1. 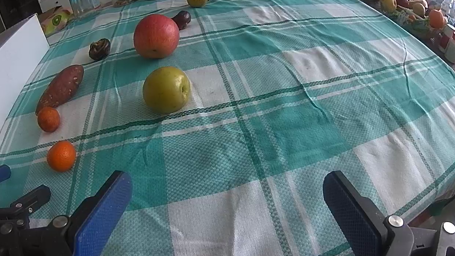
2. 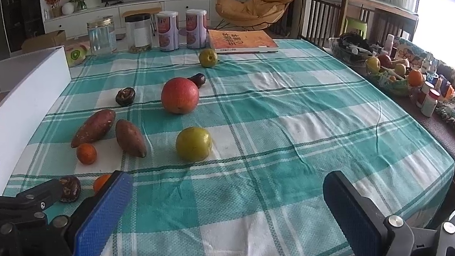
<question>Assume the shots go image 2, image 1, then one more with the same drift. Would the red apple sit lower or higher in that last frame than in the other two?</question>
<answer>Higher.</answer>
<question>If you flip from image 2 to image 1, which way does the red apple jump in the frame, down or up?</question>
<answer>Up.</answer>
